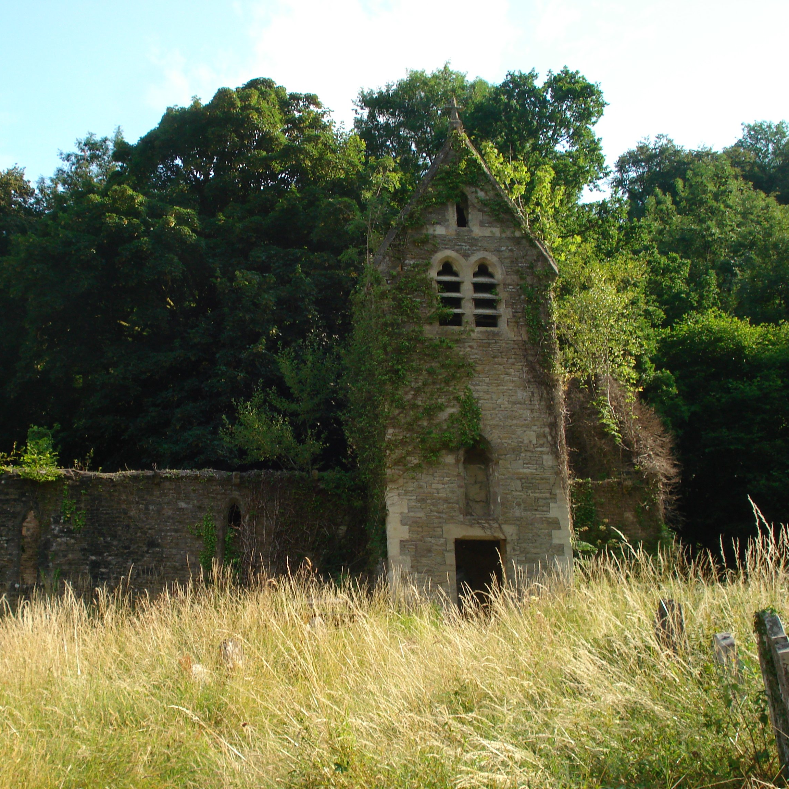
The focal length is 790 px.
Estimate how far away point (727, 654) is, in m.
5.645
